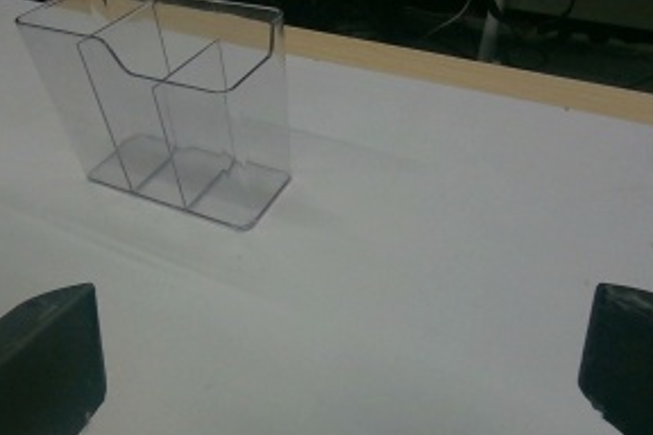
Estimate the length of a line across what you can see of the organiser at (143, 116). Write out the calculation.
Real size ≈ 13.1 cm
Opposite edges: (60, 113), (286, 113)
Size in the image = 286 - 60 = 226 px
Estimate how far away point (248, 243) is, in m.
0.275
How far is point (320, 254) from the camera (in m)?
0.267
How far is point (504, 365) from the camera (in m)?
0.216
